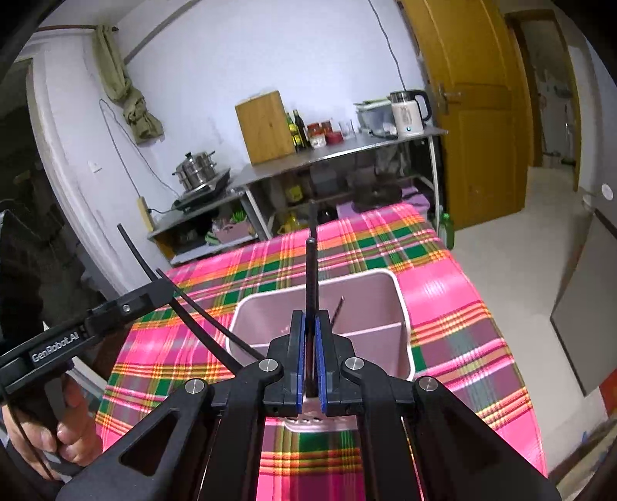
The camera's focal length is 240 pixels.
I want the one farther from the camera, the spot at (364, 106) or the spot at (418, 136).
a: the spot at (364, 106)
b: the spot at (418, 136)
a
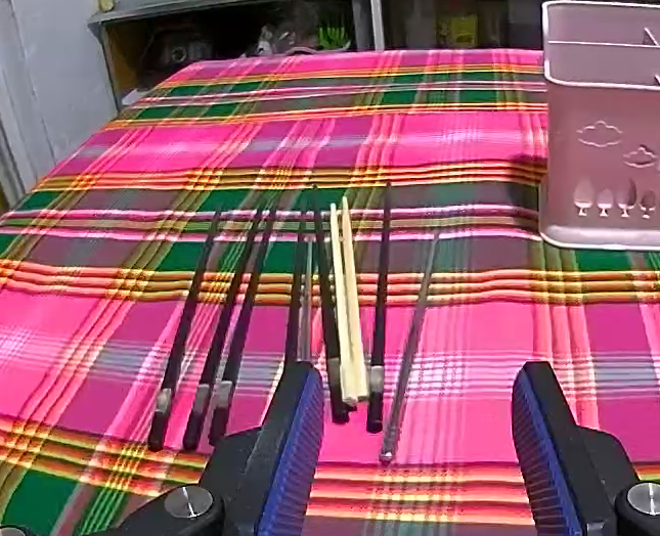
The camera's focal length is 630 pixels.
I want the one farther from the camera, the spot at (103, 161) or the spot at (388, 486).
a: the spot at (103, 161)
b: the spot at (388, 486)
a
